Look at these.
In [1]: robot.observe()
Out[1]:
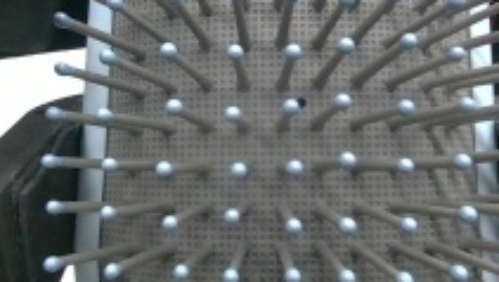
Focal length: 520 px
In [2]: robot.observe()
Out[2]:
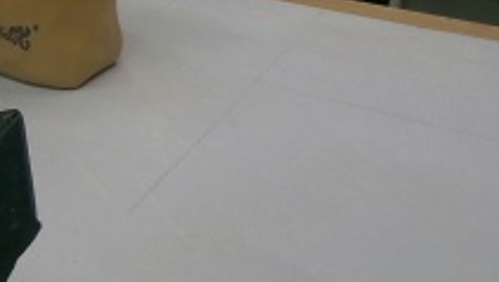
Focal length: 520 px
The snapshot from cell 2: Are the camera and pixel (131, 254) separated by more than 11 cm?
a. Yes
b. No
a

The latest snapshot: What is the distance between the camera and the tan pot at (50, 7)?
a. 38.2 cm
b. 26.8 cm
b

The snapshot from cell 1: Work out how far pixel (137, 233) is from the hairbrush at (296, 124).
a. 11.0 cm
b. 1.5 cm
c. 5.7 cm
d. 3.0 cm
d

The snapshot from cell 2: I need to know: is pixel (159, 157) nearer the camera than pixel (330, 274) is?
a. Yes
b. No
b

